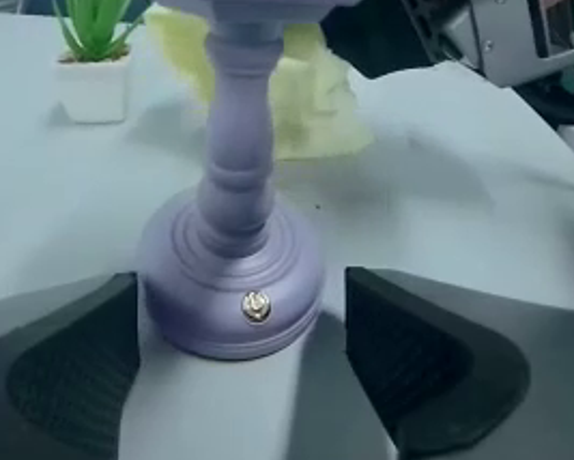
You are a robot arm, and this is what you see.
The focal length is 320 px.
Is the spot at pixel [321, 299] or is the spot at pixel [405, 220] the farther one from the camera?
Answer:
spot at pixel [405, 220]
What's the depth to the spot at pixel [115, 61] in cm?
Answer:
16.5
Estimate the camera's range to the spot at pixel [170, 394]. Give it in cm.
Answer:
10.5
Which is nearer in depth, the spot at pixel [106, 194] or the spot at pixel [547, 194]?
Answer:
spot at pixel [106, 194]
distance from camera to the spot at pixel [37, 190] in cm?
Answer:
14.5
